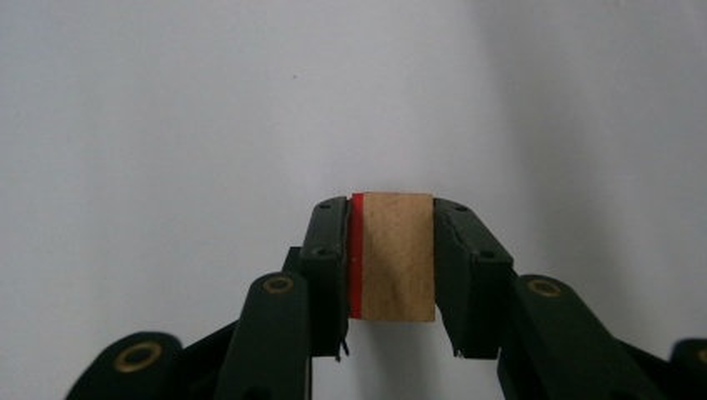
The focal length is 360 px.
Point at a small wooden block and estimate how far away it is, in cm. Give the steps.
Pixel: (394, 255)
Edge pixels: (391, 192), (391, 320)
Size in pixels = 320 − 192 = 128 px
Real size ≈ 2.8 cm
Distance from the camera = focal length × real size ÷ size in pixels = 360 × 2.8 ÷ 128 = 7.9 cm
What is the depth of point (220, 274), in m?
0.123
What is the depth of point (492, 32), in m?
0.137
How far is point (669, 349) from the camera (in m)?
0.113
